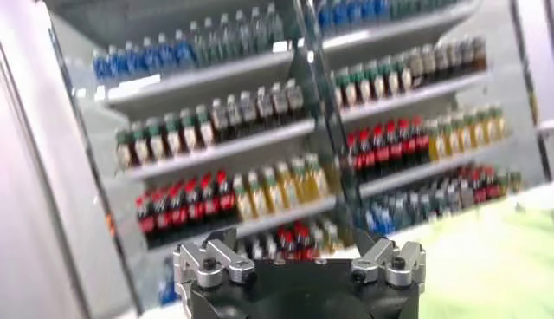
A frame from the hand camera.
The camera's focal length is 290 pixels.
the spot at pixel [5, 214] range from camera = 1.6 m
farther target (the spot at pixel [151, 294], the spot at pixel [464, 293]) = the spot at pixel [151, 294]
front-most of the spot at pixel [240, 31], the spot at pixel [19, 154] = the spot at pixel [240, 31]
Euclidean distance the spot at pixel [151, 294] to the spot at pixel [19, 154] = 1.3 m
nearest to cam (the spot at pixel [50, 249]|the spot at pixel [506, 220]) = the spot at pixel [506, 220]
